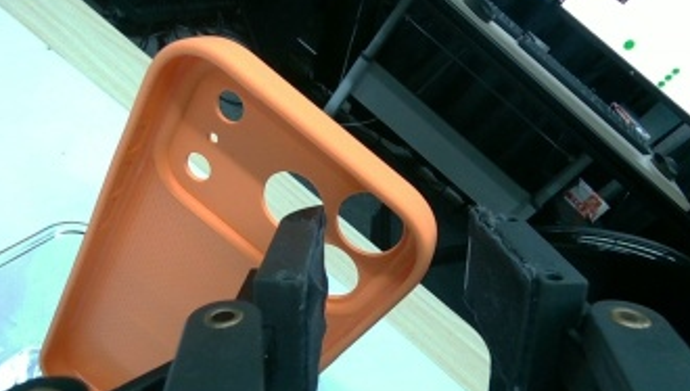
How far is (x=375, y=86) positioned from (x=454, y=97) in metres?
0.300

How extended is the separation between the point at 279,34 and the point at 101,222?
1871 millimetres

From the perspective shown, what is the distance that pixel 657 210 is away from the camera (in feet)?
2.889

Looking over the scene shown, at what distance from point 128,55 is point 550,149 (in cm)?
147.1

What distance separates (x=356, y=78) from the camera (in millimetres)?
1568

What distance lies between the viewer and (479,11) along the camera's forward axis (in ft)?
3.562

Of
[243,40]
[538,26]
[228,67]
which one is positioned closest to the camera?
[228,67]

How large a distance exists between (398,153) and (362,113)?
339mm

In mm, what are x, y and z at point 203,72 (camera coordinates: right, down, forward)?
(-27, -24, 90)

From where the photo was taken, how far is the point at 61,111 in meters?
0.273

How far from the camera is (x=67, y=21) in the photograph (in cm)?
36.9

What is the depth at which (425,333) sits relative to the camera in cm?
34.2

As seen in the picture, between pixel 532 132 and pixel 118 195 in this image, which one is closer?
pixel 118 195

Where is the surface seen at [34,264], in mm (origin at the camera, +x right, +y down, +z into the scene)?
(-93, 21, 138)

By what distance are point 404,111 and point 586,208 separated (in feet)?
2.517

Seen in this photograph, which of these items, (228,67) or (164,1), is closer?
(228,67)

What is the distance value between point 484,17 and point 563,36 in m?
0.604

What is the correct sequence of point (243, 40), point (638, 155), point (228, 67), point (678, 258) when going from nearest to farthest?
point (228, 67), point (678, 258), point (638, 155), point (243, 40)

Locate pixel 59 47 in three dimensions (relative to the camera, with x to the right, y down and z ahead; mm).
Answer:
(-208, -108, 342)

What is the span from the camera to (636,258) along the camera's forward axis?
0.430 m

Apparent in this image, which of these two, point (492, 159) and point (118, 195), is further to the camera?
point (492, 159)

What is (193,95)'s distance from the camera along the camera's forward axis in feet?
0.307

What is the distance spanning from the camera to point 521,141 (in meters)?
1.638
